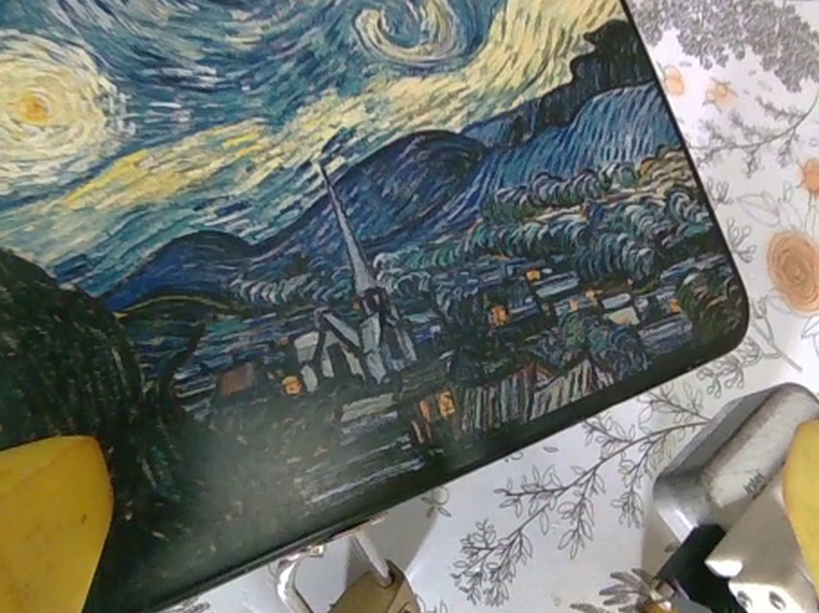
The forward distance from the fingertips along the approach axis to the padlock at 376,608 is two inches.
